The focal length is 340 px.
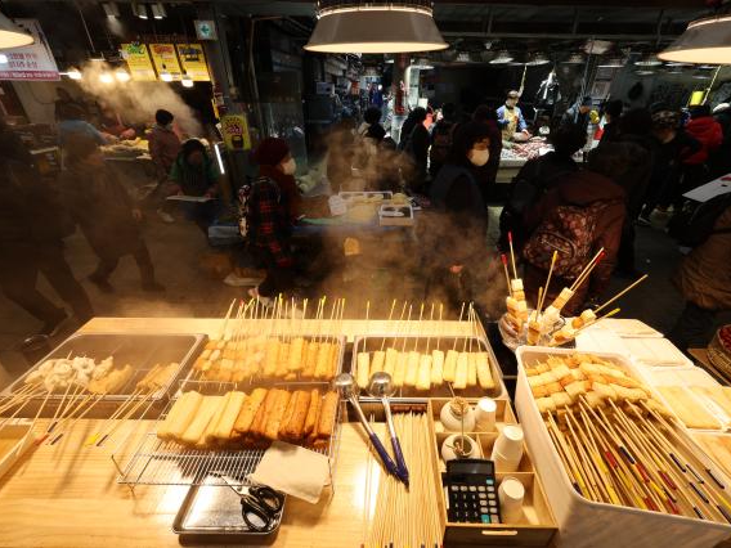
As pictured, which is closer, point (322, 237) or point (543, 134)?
point (322, 237)

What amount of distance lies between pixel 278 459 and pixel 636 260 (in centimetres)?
787

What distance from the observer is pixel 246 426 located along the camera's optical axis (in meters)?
1.85

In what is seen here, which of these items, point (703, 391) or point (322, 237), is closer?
point (703, 391)

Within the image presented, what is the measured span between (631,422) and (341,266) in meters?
4.64

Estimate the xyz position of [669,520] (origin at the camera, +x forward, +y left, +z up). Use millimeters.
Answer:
(1139, -1089, -879)

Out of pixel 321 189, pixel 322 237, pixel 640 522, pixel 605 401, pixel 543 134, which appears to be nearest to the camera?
pixel 640 522

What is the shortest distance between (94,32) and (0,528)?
12.0 m

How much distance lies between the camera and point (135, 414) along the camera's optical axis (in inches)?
86.3

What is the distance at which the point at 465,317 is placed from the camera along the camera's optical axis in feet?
13.8

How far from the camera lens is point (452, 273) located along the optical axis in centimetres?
446

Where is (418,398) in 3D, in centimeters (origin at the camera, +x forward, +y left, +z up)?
(204, -33, -76)

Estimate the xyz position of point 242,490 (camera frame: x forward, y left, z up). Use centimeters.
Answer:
(168, 59, -106)

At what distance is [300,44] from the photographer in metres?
12.4

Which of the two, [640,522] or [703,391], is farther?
[703,391]

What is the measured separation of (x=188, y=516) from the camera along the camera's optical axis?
162 centimetres

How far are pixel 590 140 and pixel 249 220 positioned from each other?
1043 cm

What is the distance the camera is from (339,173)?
275 inches

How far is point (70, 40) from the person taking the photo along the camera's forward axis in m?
9.52

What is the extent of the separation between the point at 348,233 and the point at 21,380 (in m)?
3.67

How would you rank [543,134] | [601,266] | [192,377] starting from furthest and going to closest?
1. [543,134]
2. [601,266]
3. [192,377]

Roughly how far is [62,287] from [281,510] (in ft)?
16.0

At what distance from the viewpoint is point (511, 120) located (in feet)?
33.1
